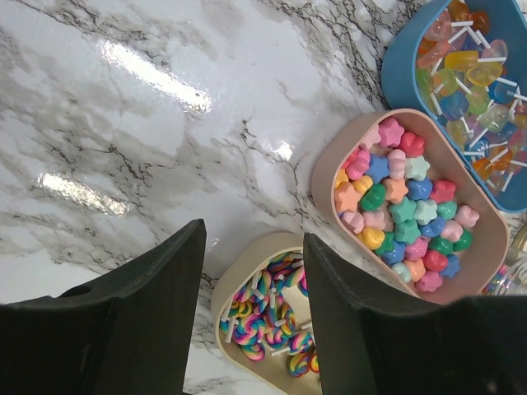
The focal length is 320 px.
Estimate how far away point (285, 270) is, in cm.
23.8
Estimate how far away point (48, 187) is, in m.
0.21
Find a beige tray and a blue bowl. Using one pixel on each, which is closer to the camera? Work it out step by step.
Beige tray: at (482, 259), depth ≈ 29.7 cm
Blue bowl: at (507, 22), depth ≈ 24.1 cm
Depths: 24.1 < 29.7
Closer: blue bowl
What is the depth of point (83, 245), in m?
0.22
